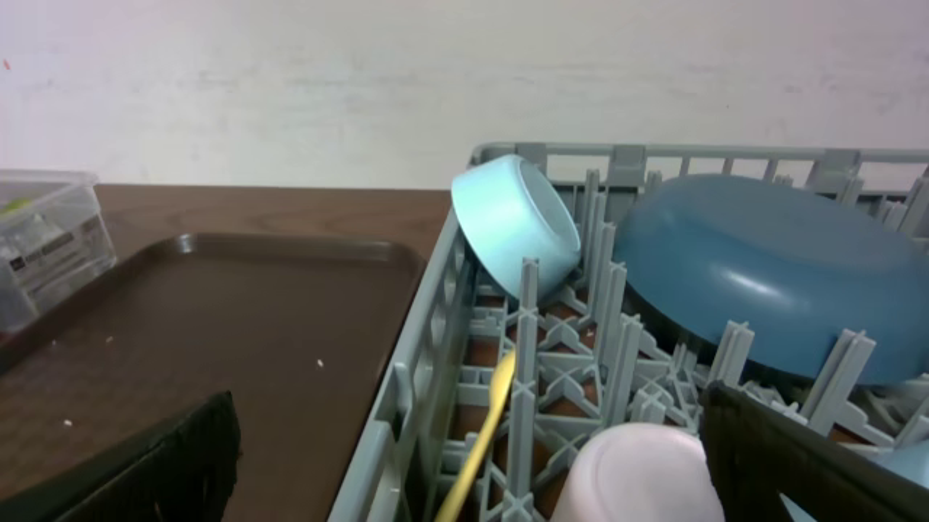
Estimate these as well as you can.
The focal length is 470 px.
> How should I move, left or right, to get my gripper in line with the blue plate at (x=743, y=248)?
Right, I think.
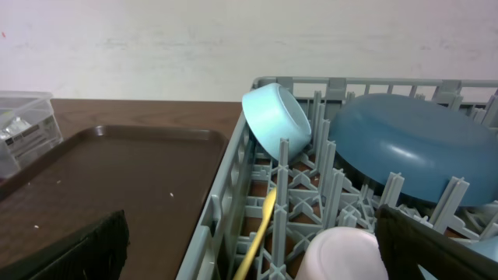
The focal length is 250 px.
> How should I move, left or right, to get my gripper in line with the blue plate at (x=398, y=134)?
Right, I think.
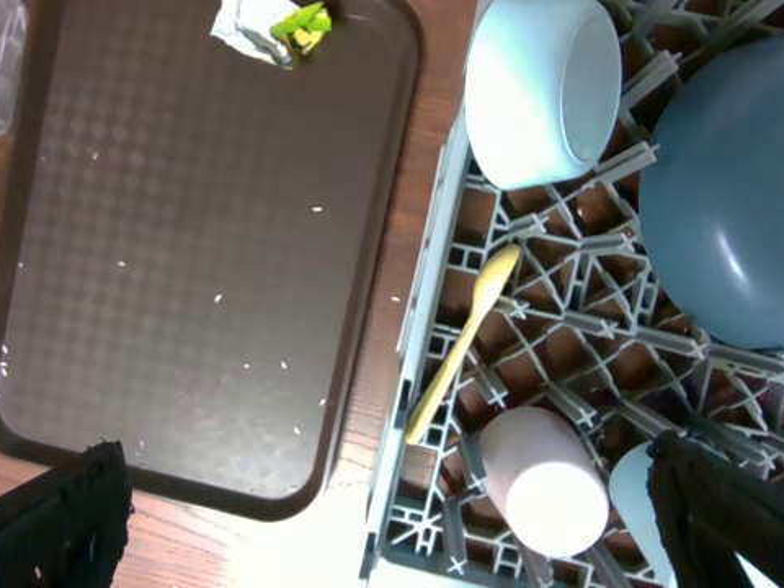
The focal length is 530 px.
> How should I move, left or right, to get my gripper in line with the brown tray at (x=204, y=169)?
Left, I think.
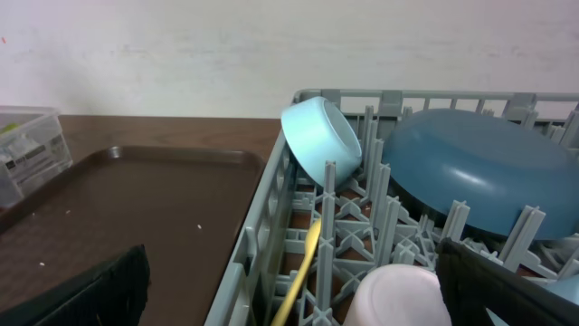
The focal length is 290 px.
> How should I move, left or right, to get my gripper in line with the blue plate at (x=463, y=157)?
Right, I think.
